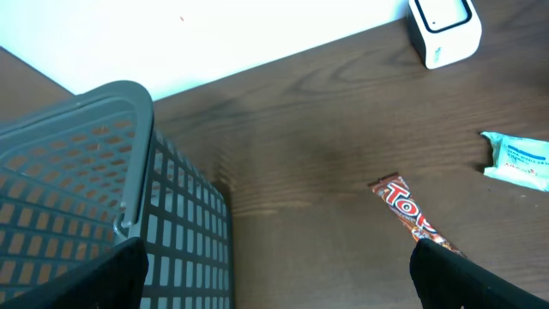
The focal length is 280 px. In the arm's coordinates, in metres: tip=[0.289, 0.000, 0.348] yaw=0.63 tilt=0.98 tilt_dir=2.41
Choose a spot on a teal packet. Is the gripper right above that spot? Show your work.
Teal packet: at (521, 154)
Where the gripper would land: (348, 292)
Gap right in the image ≈ 0.254 m
Gap up in the image ≈ 0.169 m
Image right, in the arm's axes = (cos(yaw), sin(yaw)) = (cos(0.63), sin(0.63)) = (0.808, 0.589)
Image up, in the arm's axes = (-sin(yaw), cos(yaw)) = (-0.589, 0.808)
Move = gap right × image right + gap up × image up = 0.254 × (0.808, 0.589) + 0.169 × (-0.589, 0.808) = (0.106, 0.286) m
Goal = tip + move = (0.289, 0.000) + (0.106, 0.286) = (0.395, 0.286) m
Distance to move = √(0.106² + 0.286²) = 0.305 m
Lined up (within 0.02 m)? 0.305 ≥ 0.02, so no
